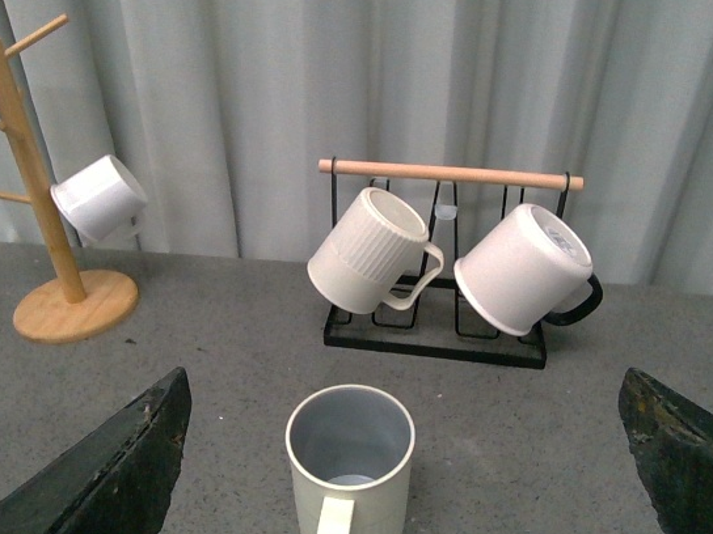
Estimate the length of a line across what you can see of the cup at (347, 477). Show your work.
Physical span ~ 7.1 cm
Opposite edges: (292, 477), (409, 477)
Span in pixels = 409 - 292 = 117 px
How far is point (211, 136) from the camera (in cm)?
60.8
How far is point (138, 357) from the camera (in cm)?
52.4
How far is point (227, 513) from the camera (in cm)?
38.0
